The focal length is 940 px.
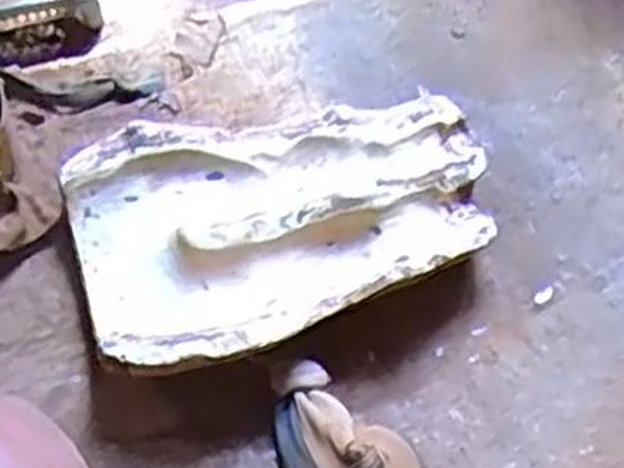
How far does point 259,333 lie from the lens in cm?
72.8

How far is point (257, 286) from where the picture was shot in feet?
2.56

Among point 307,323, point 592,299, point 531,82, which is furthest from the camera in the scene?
point 531,82

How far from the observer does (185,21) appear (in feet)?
3.08

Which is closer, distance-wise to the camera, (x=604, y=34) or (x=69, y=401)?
(x=69, y=401)

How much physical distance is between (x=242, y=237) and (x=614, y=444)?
35.6 centimetres

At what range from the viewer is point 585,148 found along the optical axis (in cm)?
89.9

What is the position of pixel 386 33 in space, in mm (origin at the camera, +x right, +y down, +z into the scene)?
(75, -201, 946)

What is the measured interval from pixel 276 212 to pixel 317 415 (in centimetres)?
18.5

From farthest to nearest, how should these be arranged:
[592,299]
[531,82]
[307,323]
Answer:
[531,82] → [592,299] → [307,323]

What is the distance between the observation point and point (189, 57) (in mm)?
921

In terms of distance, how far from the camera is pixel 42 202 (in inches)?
32.79

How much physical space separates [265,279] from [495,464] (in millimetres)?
243

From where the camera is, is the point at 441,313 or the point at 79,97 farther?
the point at 79,97

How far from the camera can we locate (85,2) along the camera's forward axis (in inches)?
35.02

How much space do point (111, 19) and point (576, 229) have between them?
48.7 cm

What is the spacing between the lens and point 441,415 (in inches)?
30.41

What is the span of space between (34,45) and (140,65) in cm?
10.3

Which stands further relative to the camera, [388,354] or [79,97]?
[79,97]

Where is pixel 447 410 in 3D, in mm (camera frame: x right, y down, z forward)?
(113, 148, 774)

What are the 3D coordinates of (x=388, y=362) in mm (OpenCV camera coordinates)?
(65, 110, 794)

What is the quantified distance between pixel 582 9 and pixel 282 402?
52.3 cm

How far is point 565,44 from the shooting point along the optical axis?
0.95 meters
